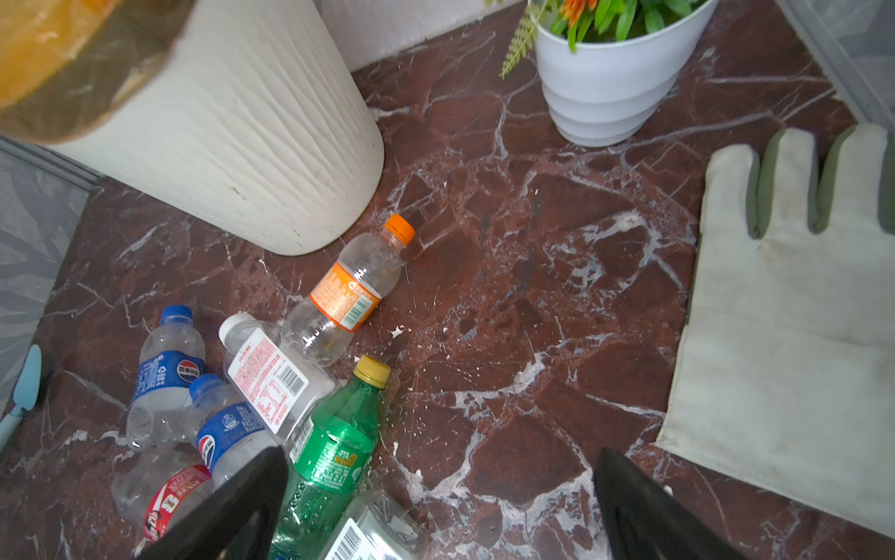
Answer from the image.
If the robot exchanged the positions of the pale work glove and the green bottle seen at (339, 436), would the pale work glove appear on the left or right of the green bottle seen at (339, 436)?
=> Left
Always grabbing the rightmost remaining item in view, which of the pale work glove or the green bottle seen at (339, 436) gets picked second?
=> The green bottle
